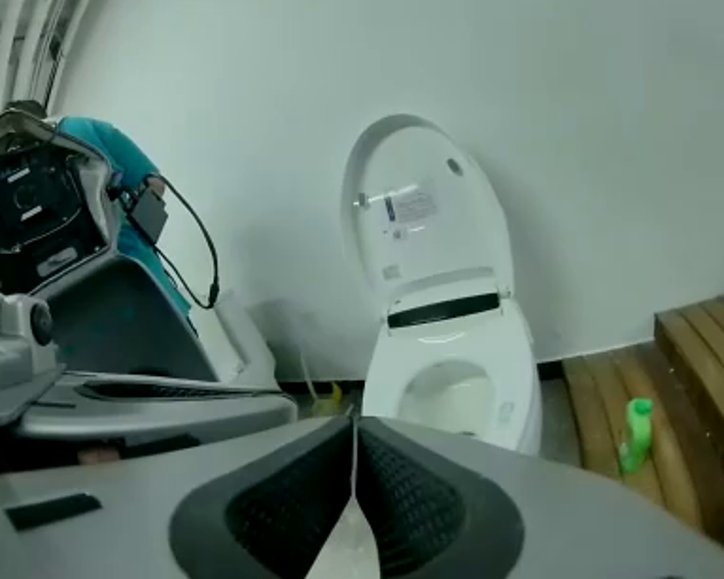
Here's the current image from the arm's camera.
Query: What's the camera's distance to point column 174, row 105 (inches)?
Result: 35.5
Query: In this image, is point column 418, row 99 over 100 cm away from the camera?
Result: nope
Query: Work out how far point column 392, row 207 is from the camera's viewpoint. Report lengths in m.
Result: 0.767
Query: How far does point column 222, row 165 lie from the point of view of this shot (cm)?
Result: 95.6
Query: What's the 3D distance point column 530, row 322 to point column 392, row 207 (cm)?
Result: 58.4
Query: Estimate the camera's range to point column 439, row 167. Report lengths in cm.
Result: 69.2
